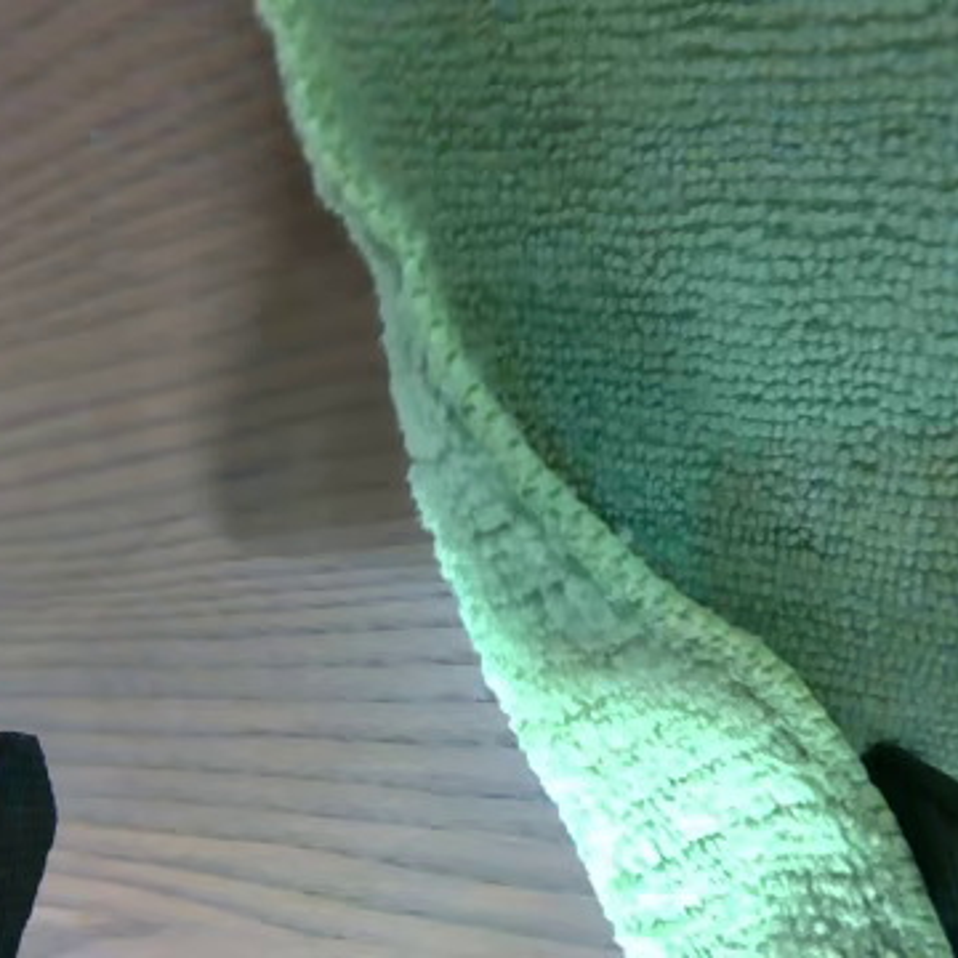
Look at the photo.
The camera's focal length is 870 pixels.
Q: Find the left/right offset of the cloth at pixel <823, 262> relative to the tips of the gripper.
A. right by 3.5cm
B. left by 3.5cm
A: A
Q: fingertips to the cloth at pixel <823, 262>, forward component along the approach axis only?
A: 0.6cm
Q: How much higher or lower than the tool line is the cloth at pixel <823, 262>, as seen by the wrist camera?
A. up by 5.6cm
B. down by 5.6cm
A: A
